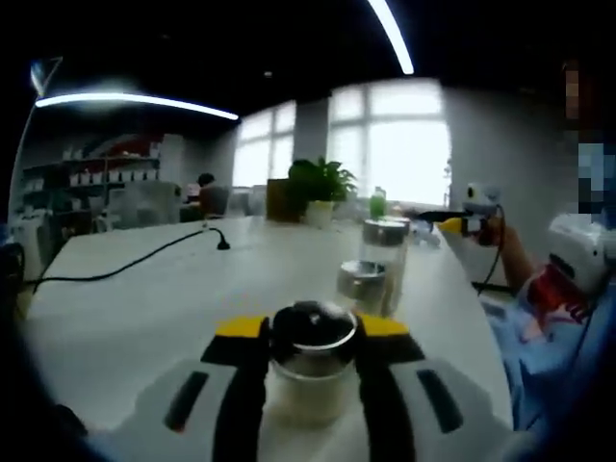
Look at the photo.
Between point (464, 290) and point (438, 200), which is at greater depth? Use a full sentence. Ranking point (464, 290) and point (438, 200) by depth, the farther comes out as point (438, 200).
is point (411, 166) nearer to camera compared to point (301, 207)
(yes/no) No.
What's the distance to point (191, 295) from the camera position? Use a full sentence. Along the camera's viewing axis, point (191, 295) is 0.25 m out.
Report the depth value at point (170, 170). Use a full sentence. The distance between the lens and point (170, 170) is 3.85 m.
